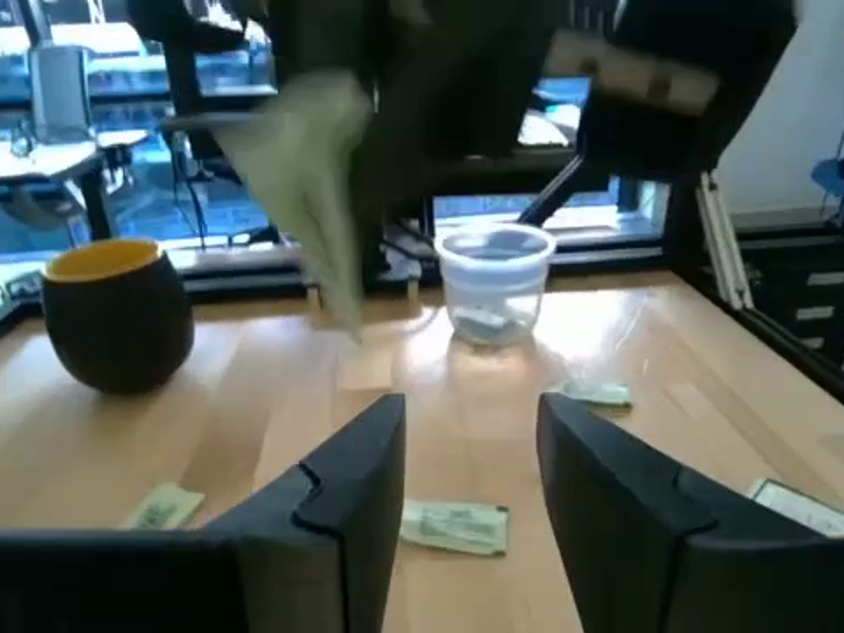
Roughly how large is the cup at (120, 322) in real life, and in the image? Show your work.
Physical span ≈ 12.9 cm
Edge pixels: (93, 243), (143, 391)
Span in the image = √((143 − 93)² + (391 − 243)²) = 156 px
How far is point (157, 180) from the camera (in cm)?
285.9
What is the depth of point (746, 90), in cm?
15.5
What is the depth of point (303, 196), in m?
0.115
